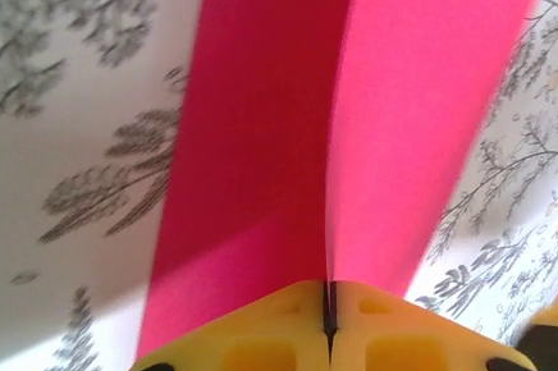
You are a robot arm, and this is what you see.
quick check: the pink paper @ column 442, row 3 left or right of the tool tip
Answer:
right
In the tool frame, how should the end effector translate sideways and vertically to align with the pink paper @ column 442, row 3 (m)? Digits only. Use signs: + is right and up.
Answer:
(0.029, 0.044)
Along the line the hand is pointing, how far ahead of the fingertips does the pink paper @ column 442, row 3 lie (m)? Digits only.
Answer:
0.057
